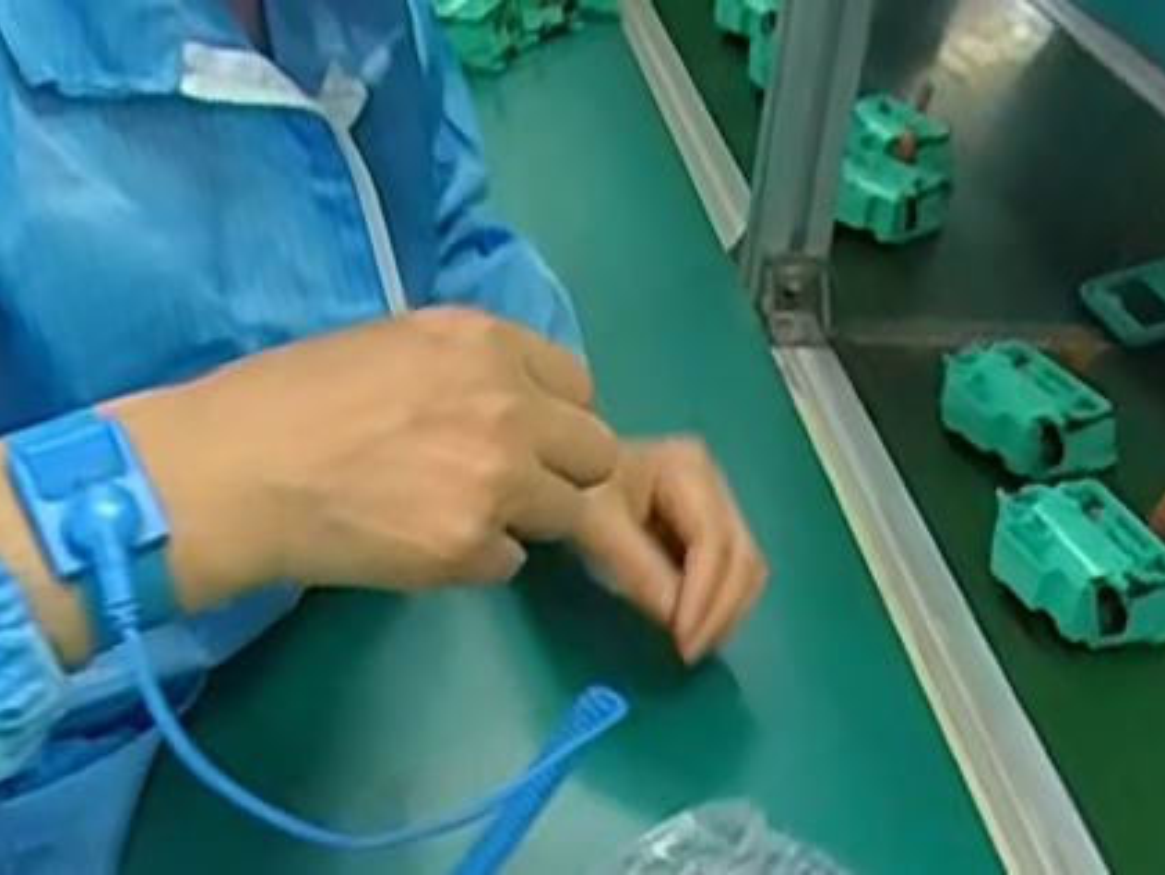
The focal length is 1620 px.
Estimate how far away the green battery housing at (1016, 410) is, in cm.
80.5
